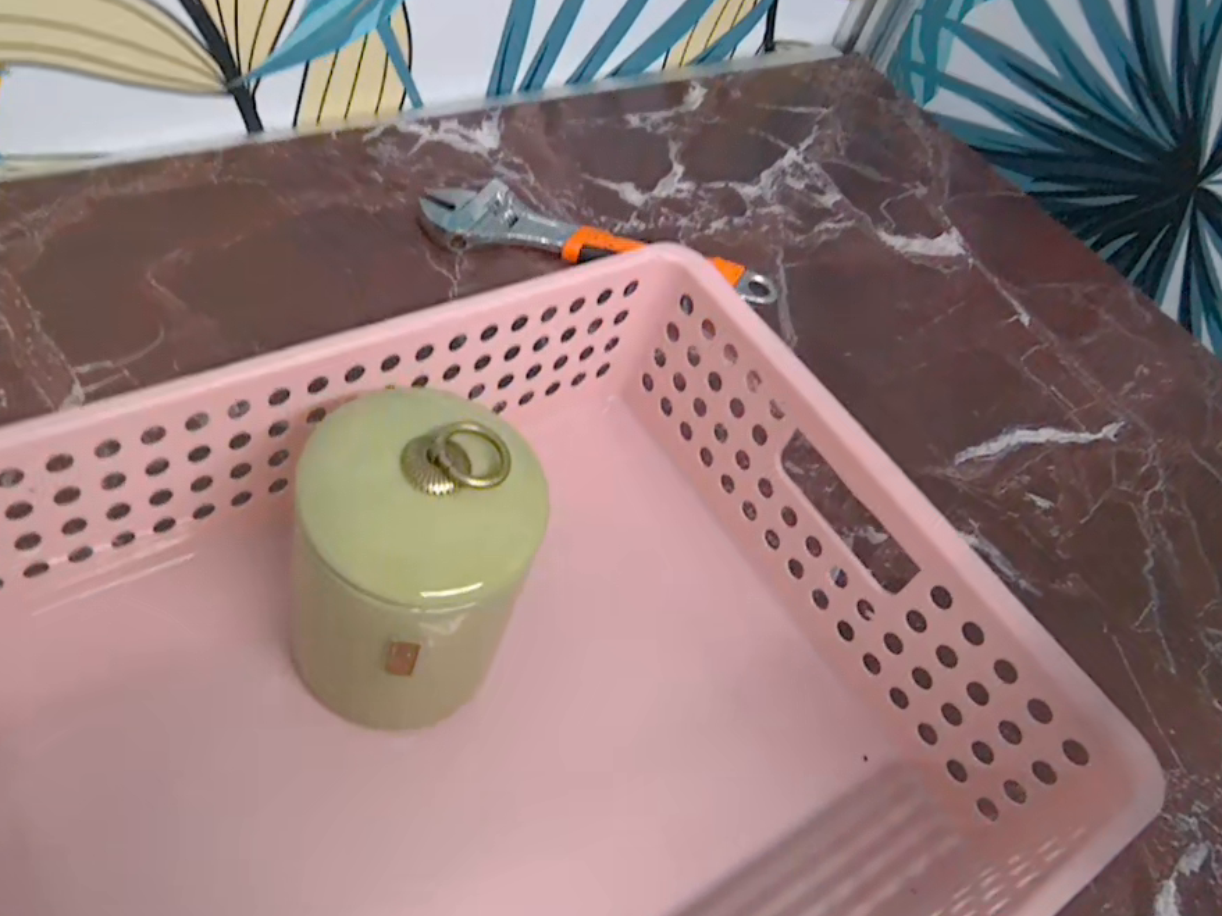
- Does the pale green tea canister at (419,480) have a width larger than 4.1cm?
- Yes.
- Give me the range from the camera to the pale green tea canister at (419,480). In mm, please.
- 282mm from the camera.
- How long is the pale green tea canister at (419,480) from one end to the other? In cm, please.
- Roughly 10.9cm.
